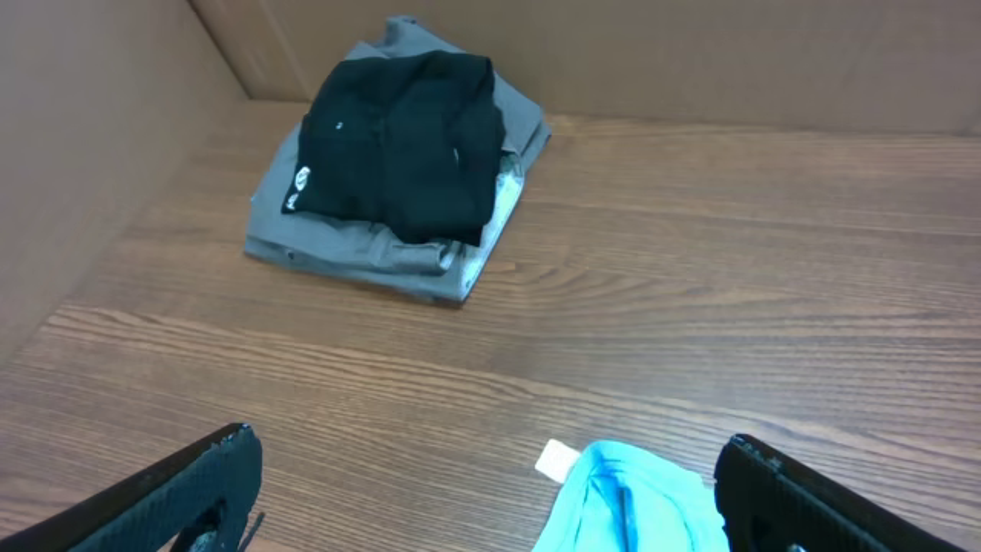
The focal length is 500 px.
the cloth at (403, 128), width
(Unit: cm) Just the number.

20.3

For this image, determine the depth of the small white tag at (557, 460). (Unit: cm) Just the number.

37.4

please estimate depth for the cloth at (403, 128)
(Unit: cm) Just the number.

47.0

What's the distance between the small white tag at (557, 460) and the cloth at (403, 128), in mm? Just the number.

323

